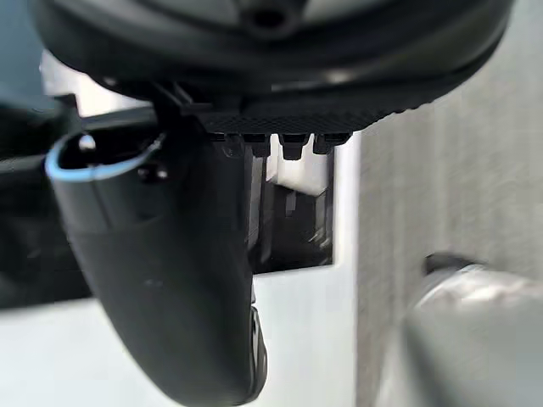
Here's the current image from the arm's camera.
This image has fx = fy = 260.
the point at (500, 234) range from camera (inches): 19.2
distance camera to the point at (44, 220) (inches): 7.2
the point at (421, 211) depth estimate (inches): 22.6
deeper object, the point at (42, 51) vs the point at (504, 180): point at (504, 180)
